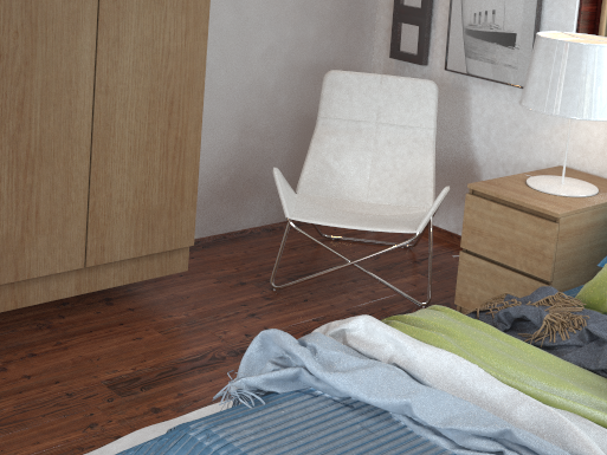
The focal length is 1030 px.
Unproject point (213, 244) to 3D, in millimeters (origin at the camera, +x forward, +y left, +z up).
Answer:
(4647, 387, -63)

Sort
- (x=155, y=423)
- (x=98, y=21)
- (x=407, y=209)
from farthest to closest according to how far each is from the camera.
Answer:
(x=407, y=209) > (x=98, y=21) > (x=155, y=423)

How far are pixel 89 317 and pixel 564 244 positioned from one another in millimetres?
1704

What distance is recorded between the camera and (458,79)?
15.4 ft

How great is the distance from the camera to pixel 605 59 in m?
3.65

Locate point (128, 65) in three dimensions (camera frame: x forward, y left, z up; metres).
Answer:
(3.52, 0.59, 0.55)

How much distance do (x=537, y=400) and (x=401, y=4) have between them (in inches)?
106

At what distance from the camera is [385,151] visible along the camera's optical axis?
4444 mm

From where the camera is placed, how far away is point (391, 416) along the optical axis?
262 cm

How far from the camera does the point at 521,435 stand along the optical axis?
7.83ft

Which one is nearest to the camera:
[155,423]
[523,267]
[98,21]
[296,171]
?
[155,423]

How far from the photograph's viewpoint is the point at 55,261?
3.57 metres

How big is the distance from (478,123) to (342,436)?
2414 millimetres

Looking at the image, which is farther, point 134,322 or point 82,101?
point 134,322

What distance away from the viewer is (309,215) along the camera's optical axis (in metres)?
4.05

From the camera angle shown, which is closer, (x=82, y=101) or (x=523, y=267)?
(x=82, y=101)

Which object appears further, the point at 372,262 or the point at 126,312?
the point at 372,262

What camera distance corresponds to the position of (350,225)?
3.97 meters

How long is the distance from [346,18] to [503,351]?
2484 mm

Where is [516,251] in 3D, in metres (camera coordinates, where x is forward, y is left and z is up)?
(3.78, -0.78, -0.09)

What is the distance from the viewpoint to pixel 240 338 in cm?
374

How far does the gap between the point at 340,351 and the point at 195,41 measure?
4.68ft

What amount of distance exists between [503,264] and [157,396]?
4.42 ft
